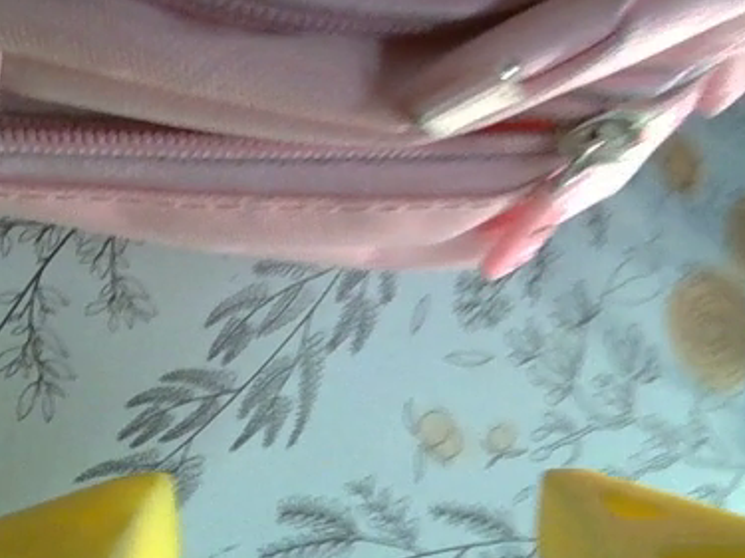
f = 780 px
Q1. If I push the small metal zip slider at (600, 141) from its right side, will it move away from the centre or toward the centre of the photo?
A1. Toward the centre

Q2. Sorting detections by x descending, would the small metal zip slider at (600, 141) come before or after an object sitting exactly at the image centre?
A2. Before

